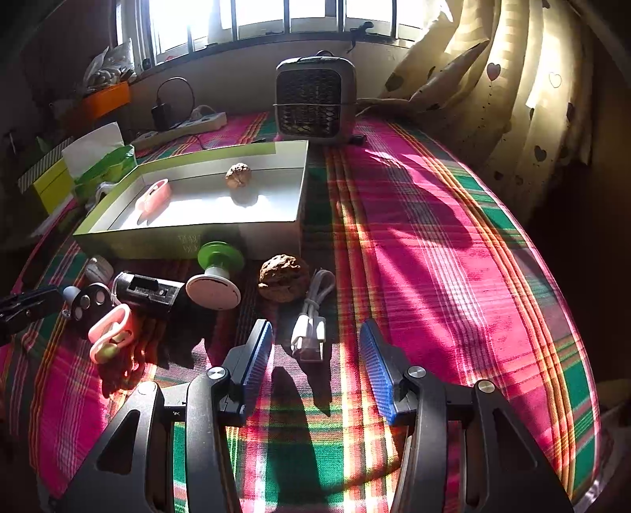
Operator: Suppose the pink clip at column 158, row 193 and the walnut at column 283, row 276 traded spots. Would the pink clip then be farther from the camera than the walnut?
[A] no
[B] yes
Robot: [A]
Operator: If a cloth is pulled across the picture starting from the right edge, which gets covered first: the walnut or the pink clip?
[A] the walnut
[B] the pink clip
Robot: [A]
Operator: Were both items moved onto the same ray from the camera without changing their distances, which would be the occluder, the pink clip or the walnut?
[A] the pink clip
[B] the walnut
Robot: [B]
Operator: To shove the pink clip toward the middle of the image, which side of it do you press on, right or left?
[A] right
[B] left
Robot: [B]
